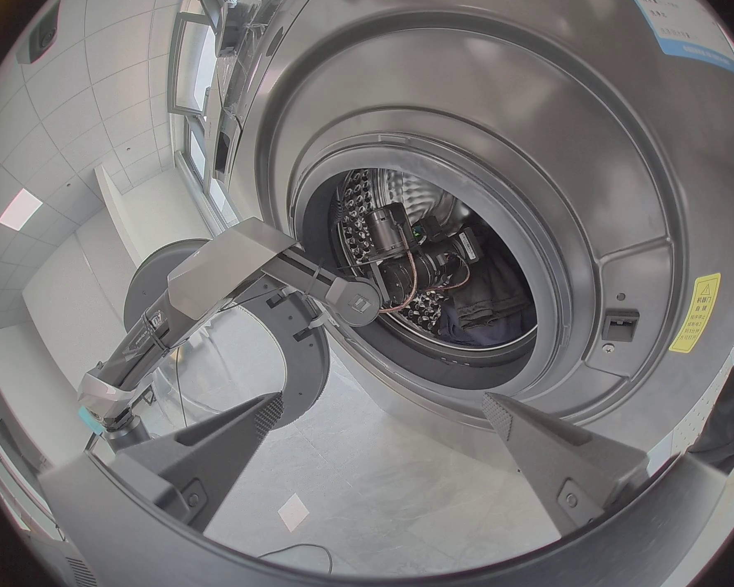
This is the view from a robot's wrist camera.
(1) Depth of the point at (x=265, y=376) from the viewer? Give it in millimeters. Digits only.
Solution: 384
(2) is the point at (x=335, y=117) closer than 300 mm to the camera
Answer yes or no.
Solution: Yes.
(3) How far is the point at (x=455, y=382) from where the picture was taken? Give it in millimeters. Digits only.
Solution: 265
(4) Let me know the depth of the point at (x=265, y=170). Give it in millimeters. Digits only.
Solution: 221
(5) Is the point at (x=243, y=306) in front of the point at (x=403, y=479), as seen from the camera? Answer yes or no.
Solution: Yes.
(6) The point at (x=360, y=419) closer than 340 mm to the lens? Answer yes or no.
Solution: No.
